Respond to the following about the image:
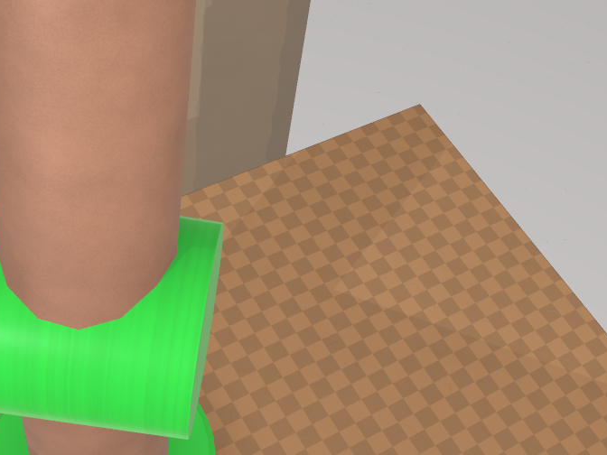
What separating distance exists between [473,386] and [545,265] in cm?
12.1

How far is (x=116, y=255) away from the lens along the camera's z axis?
437 millimetres

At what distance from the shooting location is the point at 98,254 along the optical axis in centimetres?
43.3

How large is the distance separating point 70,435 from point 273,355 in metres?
0.222

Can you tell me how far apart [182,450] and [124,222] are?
26.2 cm

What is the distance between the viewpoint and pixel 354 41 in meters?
1.925

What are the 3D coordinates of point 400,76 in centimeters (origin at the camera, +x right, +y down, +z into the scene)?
(16.8, -26.2, 188.9)

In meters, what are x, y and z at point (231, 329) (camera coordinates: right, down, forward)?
(-0.048, 0.069, 0.741)

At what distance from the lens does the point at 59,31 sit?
1.182ft

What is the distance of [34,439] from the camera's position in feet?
1.842

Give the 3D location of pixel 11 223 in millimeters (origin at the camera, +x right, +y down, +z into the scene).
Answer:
(-115, -2, 433)

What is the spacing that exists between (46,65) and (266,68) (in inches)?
27.13

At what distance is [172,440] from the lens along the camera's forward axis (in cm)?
65.3

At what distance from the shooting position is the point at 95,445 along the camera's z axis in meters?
0.542

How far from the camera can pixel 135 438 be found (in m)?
0.553

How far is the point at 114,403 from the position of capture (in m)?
0.476
